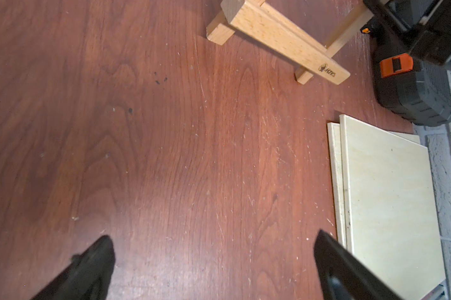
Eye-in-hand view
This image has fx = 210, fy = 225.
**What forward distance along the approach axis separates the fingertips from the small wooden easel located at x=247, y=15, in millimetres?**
151 mm

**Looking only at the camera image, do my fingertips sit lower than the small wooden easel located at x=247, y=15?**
yes

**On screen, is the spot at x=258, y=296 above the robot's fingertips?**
no

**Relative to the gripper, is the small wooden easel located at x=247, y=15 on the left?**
no

